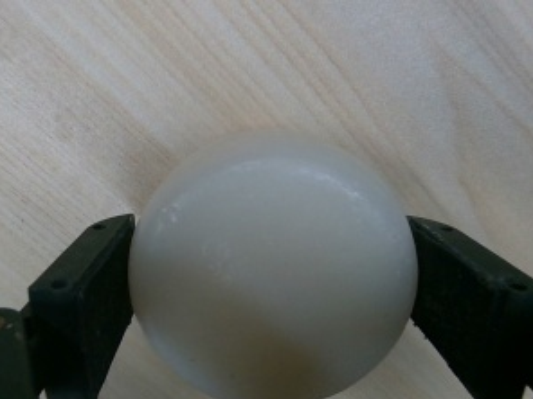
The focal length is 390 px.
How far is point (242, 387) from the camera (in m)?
0.086
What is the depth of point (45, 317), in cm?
6.5
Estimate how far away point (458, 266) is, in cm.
7.6
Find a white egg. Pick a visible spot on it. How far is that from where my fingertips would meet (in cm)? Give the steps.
Where the fingertips would meet: pixel (264, 238), depth ~ 11.2 cm
White egg: pixel (274, 257), depth ~ 7.8 cm
Forward = object depth - fingertip depth = 7.8 - 11.2 = -3.4 cm
Right of the fingertips ~ -0.1 cm
Down from the fingertips ~ 0.2 cm
Distance = sqrt(forward**2 + right**2 + down**2) = sqrt((-3.4)**2 + (-0.1)**2 + 0.2**2) = 3.4 cm
